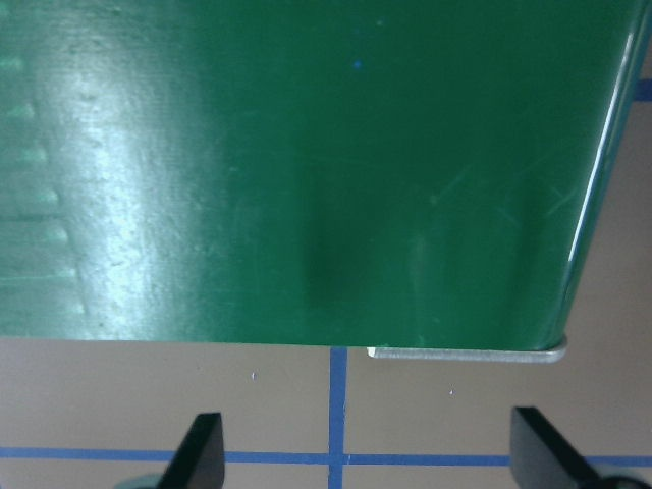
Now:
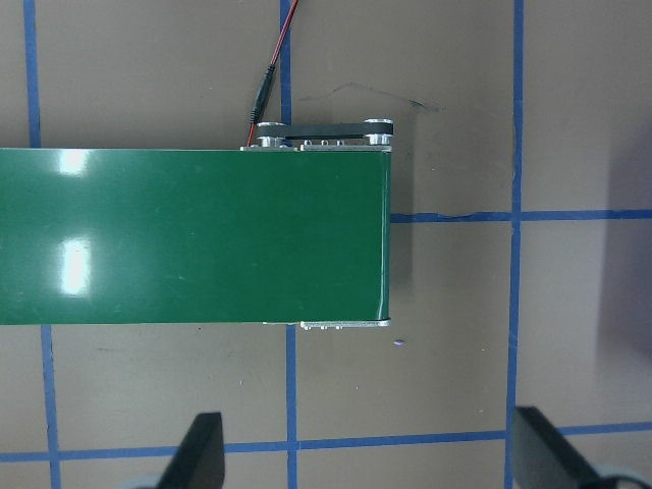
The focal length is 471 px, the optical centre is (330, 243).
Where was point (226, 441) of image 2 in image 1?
[231, 448]
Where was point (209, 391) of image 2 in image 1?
[201, 386]
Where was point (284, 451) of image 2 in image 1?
[324, 465]
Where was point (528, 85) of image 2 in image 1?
out of view
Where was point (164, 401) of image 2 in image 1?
[130, 396]
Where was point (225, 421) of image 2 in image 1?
[228, 423]
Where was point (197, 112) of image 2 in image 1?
out of view
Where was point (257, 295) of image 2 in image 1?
[269, 294]
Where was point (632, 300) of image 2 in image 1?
out of view
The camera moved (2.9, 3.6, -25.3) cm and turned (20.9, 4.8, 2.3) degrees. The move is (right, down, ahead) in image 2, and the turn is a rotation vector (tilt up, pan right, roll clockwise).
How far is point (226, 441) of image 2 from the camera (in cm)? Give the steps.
Same point in image 1: (231, 448)
Lens distortion: small
With the camera's turn undone = (231, 448) rotated by (-20.9, -4.8, -2.3) degrees = (168, 721)
Shift in y = 721 - 441 = 280 px
Pixels from centre = 721 - 243 = 478 px
Depth = (focal length × move down - pixels from centre × move ahead) / shift = (471 × 3.6 - 478 × (-25.3)) / 280 = (1695.6 - (-12093.4)) / 280 = 13789 / 280 = 49.2 cm
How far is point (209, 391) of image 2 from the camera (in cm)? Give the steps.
Same point in image 1: (201, 386)
Lens distortion: small
With the camera's turn undone = (201, 386) rotated by (-20.9, -4.8, -2.3) degrees = (135, 625)
Shift in y = 625 - 391 = 234 px
Pixels from centre = 625 - 243 = 382 px
Depth = (focal length × move down - pixels from centre × move ahead) / shift = (471 × 3.6 - 382 × (-25.3)) / 234 = (1695.6 - (-9664.6)) / 234 = 11360.2 / 234 = 48.5 cm
